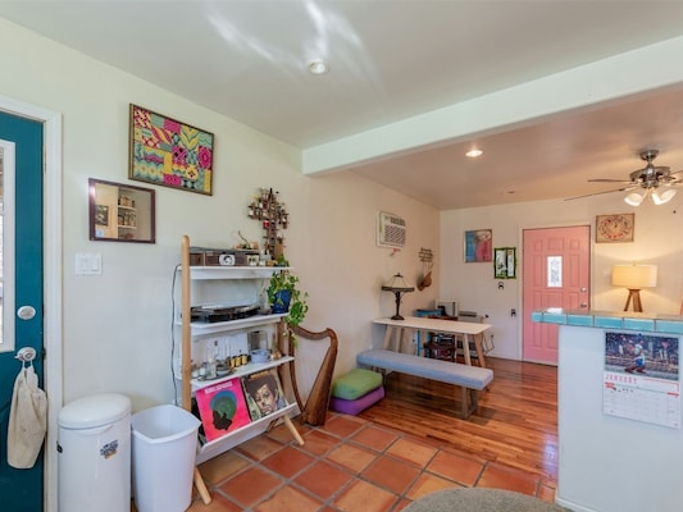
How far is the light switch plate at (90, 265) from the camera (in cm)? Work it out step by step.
Edges: (75, 264), (102, 264)
Real span: about 14.1 cm
Span in the image = 102 - 75 = 27 px
Focal length: about 330 px
Depth = focal length * real span / span in the image = 330 * 14.1 / 27 = 172.3 cm
